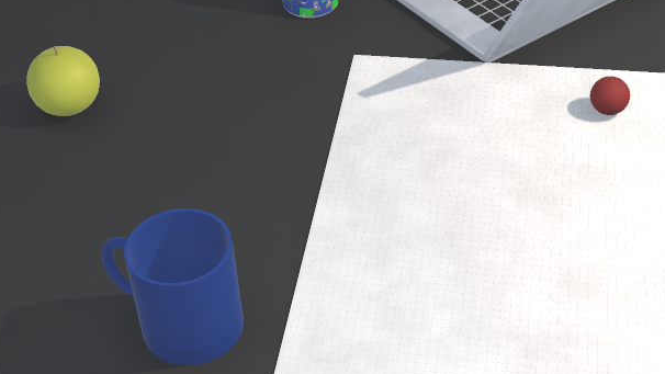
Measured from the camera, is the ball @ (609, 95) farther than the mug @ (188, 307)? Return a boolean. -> true
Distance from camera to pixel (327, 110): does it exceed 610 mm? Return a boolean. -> true
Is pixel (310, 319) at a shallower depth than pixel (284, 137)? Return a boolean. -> true
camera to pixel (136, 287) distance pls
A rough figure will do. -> around 977 mm
